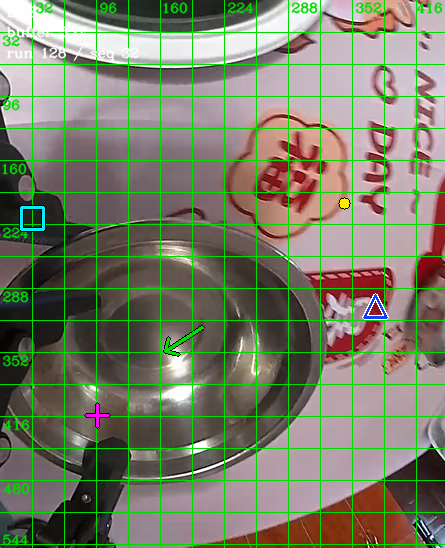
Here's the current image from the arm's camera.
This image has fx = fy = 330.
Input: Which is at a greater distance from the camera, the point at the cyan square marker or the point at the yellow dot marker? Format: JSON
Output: {"result": "point at the yellow dot marker"}
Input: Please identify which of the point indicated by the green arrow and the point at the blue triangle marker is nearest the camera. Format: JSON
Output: {"result": "point indicated by the green arrow"}
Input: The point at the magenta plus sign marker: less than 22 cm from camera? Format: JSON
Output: {"result": true}
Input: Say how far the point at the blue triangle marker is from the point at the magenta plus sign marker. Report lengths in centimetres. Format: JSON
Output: {"result_cm": 25.3}
